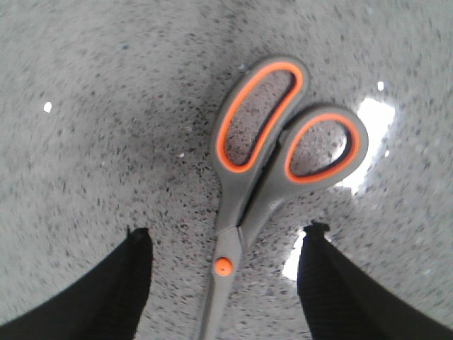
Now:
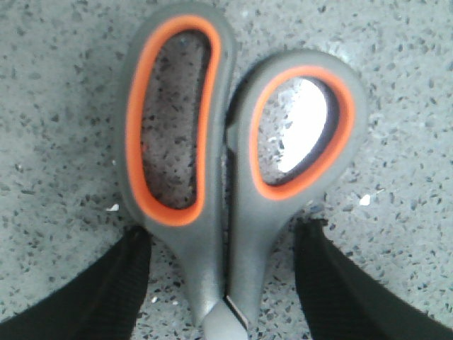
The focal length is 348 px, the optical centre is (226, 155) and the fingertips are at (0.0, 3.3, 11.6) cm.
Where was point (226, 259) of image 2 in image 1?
[246, 204]
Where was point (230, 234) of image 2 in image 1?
[257, 188]
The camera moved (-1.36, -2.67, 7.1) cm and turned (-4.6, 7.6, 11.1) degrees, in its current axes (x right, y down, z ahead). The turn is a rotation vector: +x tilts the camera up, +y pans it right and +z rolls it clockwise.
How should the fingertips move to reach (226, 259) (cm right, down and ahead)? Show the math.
In image 1: (246, 204)
Lens distortion: small
With the camera's turn undone = (246, 204) rotated by (4.6, -7.6, -11.1) degrees = (206, 176)
Parallax in y = 176 - 259 = -83 px
Pixels from centre = 176 - 155 = 21 px
Depth = (focal length * move down - pixels from centre * move ahead) / parallax = (348 * (-2.67) - 21 * 7.1) / (-83) = (-929.16 - 149.1) / (-83) = -1078.26 / (-83) = 13.0 cm
Right of the camera = (x - centre x) * depth / focal length = (226 - 226) * 13.0 / 348 = 0.0 cm
Down from the camera = (y - centre y) * depth / focal length = (259 - 155) * 13.0 / 348 = 3.9 cm
From the fingertips = (right, down, depth) - fingertips = (0.0, 3.9, 13.0) - (0.0, 3.3, 11.6) = (0.0, 0.6, 1.4) cm
Would the fingertips close on that exact spot? maybe
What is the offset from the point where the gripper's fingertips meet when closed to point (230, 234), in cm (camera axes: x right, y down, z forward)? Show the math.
In image 1: (257, 188)
Lens distortion: small
With the camera's turn undone = (257, 188) rotated by (4.6, -7.6, -11.1) degrees = (214, 158)
Parallax in y = 158 - 234 = -76 px
Pixels from centre = 158 - 155 = 3 px
Depth = (focal length * move down - pixels from centre * move ahead) / parallax = (348 * (-2.67) - 3 * 7.1) / (-76) = (-929.16 - 21.3) / (-76) = -950.46 / (-76) = 12.5 cm
Right of the camera = (x - centre x) * depth / focal length = (230 - 226) * 12.5 / 348 = 0.1 cm
Down from the camera = (y - centre y) * depth / focal length = (234 - 155) * 12.5 / 348 = 2.8 cm
From the fingertips = (right, down, depth) - fingertips = (0.1, 2.8, 12.5) - (0.0, 3.3, 11.6) = (0.1, -0.5, 0.9) cm
Would the fingertips close on that exact spot? maybe
